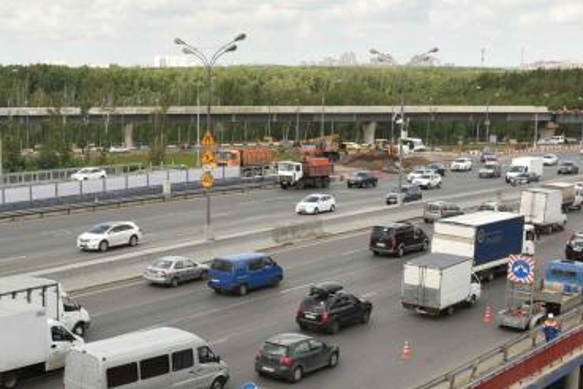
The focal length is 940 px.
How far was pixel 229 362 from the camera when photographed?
28.9 m

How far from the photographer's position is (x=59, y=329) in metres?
27.2

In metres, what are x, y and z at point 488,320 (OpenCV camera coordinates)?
(7.39, 4.76, 35.77)

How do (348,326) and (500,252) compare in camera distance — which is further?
(500,252)

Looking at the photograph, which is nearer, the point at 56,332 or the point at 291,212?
the point at 56,332

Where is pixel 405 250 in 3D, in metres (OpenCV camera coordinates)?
(6.01, 3.03, 50.55)

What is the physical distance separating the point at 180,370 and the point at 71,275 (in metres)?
17.4

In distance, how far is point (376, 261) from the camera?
48.9 m

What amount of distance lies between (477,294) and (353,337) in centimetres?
831

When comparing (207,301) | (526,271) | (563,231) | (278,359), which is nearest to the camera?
(278,359)

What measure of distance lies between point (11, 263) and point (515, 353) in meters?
27.2

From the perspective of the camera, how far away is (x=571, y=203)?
2767 inches

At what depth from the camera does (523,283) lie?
3359 centimetres

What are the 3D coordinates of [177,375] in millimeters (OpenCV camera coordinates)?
(-2979, 4745, 24113)

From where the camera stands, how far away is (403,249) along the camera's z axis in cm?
5036

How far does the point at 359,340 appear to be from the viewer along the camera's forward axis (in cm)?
3229

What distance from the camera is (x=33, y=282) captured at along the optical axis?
98.5 ft

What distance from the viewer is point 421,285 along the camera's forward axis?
118 ft

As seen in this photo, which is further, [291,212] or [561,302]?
[291,212]

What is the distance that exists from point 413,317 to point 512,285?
13.1ft

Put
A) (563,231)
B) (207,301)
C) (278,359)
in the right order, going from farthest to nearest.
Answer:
(563,231) > (207,301) > (278,359)

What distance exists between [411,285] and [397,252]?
1392cm

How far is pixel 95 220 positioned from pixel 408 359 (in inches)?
1553
